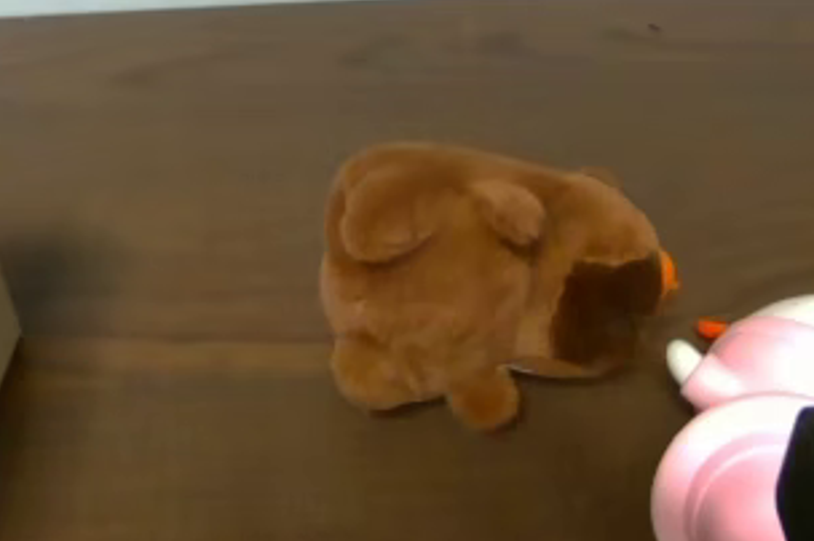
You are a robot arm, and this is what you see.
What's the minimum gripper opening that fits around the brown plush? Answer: 113 mm
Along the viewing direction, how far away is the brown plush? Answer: 274 mm
